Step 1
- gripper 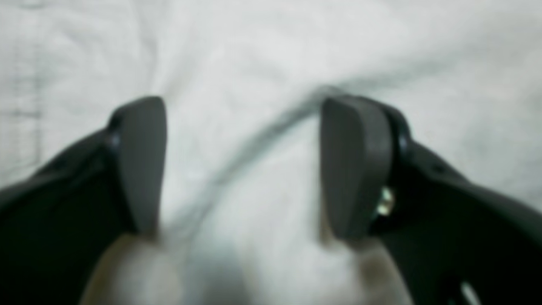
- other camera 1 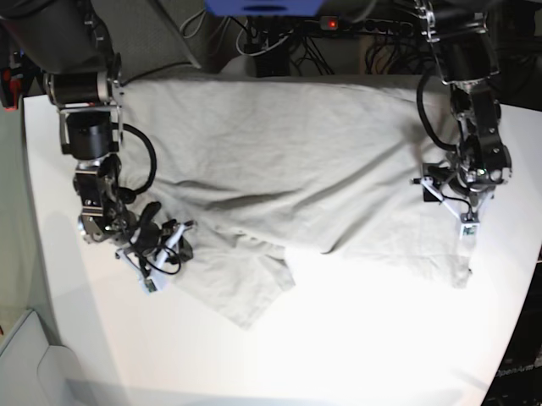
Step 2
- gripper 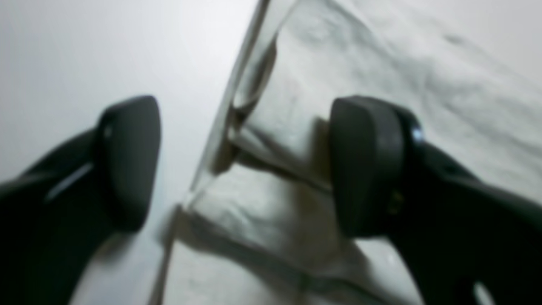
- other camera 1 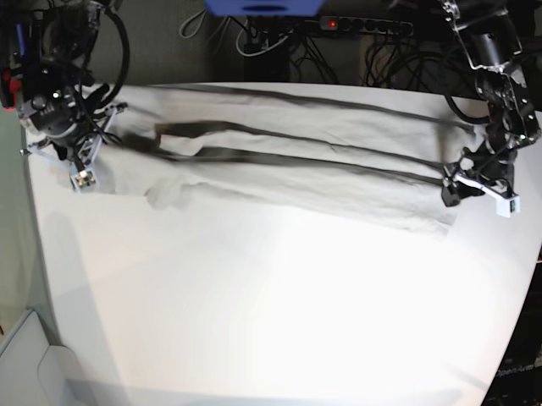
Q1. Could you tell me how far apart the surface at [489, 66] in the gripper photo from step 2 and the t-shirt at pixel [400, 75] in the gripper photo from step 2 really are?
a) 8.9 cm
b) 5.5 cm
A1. b

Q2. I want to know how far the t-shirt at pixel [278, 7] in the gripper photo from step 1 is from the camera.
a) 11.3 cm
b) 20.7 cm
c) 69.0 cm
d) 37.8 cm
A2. a

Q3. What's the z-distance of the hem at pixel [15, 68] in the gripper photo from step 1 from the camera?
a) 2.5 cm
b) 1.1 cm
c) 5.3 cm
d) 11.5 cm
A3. d

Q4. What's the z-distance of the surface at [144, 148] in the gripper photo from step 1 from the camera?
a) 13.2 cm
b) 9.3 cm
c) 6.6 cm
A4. b

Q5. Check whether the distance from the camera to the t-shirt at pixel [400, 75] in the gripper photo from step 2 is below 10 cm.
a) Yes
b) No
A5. b

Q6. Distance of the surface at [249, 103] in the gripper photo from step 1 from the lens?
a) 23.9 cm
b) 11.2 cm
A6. b

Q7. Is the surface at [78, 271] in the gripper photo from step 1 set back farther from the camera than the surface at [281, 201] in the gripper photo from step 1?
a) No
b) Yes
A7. a

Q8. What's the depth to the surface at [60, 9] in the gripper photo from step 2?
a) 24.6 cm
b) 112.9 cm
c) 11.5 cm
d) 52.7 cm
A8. c

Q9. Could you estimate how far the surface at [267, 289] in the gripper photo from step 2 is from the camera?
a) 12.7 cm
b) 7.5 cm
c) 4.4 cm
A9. a

